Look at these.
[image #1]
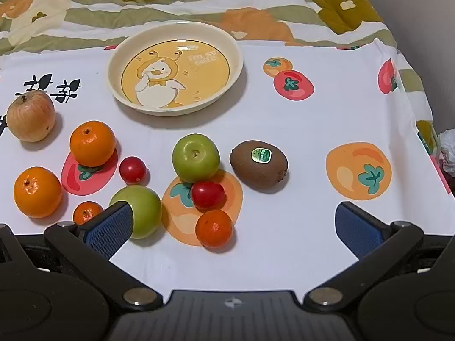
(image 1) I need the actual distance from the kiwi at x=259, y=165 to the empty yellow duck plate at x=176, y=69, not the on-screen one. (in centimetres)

21.9 centimeters

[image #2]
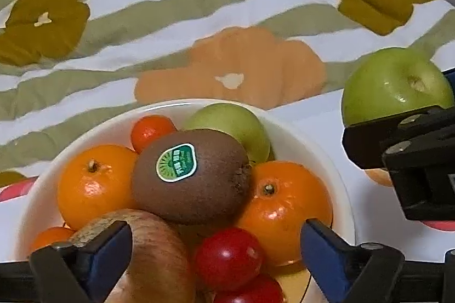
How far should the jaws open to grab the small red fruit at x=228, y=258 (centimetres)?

3.3 centimeters

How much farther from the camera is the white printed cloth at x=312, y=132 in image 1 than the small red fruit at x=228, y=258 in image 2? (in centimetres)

22.4 centimeters

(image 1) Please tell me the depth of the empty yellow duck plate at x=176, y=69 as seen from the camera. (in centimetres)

46.7 centimeters

